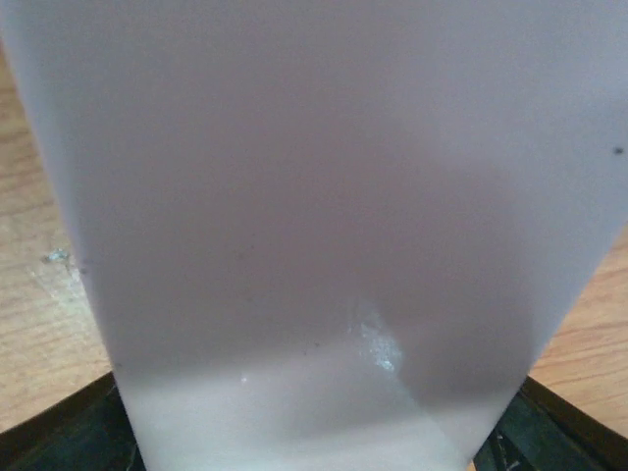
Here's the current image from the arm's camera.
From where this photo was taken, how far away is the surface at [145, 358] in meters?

0.057 metres

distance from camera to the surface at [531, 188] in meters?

0.049 metres

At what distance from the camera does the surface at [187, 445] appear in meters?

0.070 metres

